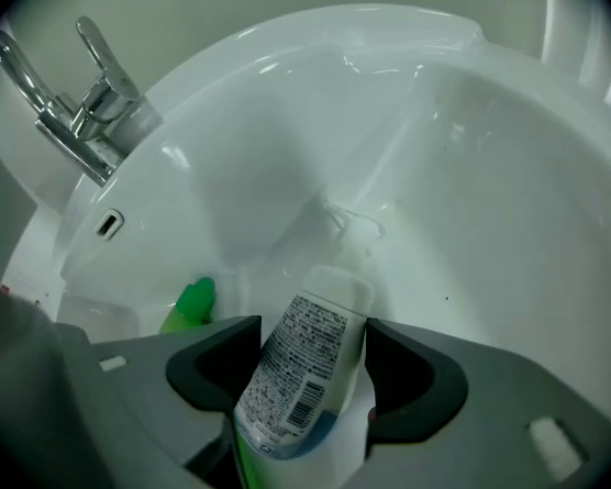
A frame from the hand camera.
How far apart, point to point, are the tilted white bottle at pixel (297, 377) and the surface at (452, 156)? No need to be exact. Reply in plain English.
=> I'd say 162 millimeters.
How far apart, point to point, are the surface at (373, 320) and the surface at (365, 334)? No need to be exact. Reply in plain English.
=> I'd say 10 millimeters.
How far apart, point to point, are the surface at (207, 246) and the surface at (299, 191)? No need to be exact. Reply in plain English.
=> I'd say 94 millimeters.
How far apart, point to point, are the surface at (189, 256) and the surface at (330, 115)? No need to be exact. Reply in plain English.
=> I'd say 164 millimeters.
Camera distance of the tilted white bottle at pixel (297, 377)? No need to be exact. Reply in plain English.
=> The tilted white bottle at pixel (297, 377) sits about 68 millimeters away.
